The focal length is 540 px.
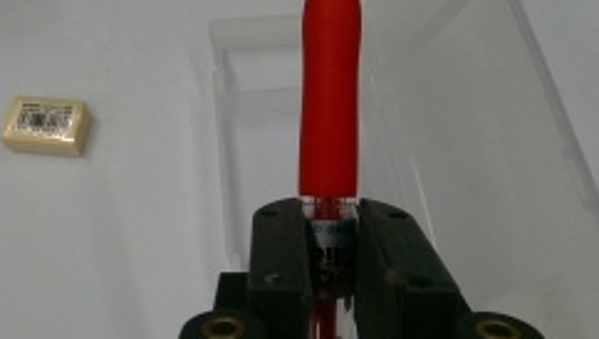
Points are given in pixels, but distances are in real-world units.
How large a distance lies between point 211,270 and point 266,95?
0.289 feet

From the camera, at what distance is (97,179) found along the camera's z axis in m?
0.23

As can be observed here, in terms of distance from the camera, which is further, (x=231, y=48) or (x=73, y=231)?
(x=231, y=48)

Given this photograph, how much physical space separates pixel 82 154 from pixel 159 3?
3.62 inches

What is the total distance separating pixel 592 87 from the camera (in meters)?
0.27

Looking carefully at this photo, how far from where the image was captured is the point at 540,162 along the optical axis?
0.541 ft

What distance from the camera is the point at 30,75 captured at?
0.25 m

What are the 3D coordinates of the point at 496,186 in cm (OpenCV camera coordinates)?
(6.5, 0.6, 18.1)

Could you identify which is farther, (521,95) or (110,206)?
(110,206)

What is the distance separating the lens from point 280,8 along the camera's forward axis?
0.914 feet

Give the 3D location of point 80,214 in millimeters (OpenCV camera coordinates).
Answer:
(-92, 19, 219)

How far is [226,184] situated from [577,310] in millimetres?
139

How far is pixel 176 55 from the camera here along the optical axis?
0.855 feet

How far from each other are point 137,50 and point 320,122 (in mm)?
186

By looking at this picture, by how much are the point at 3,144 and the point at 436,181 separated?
0.609 feet

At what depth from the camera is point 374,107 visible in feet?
0.82

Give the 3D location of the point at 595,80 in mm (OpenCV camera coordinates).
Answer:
(143, -43, 270)

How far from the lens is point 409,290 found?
0.07 metres

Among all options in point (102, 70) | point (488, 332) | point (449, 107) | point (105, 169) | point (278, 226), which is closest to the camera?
point (488, 332)

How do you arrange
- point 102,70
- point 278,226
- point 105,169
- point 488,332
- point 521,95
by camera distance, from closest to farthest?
point 488,332 → point 278,226 → point 521,95 → point 105,169 → point 102,70

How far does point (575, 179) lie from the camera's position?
0.15 meters

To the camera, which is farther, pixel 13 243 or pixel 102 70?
pixel 102 70
